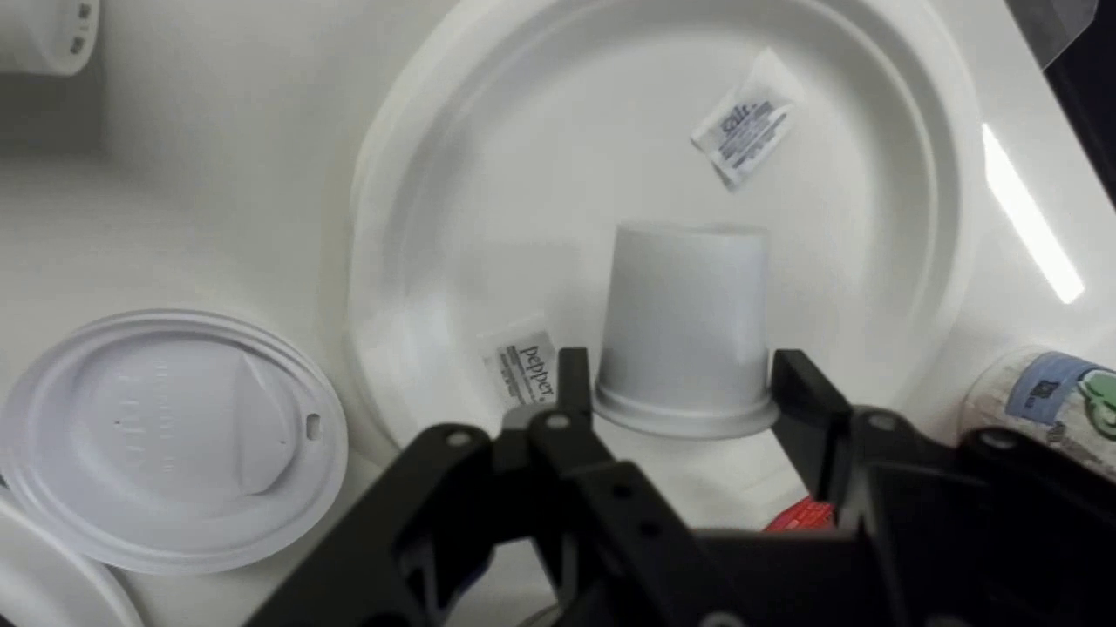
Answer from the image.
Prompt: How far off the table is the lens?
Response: It's 8.1 inches up.

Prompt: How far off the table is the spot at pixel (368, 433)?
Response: Its height is 0.0 inches.

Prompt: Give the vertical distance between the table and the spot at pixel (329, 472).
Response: Its height is 0.7 inches.

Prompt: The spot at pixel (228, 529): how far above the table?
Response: It's 0.7 inches up.

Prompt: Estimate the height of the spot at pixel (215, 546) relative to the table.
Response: Its height is 0.8 inches.

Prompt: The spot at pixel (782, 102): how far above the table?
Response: Its height is 0.0 inches.

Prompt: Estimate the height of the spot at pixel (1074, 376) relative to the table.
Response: Its height is 1.1 inches.

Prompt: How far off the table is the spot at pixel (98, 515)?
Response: It's 0.7 inches up.

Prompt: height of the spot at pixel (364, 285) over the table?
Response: Its height is 0.7 inches.

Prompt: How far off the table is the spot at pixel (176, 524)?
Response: It's 0.6 inches up.

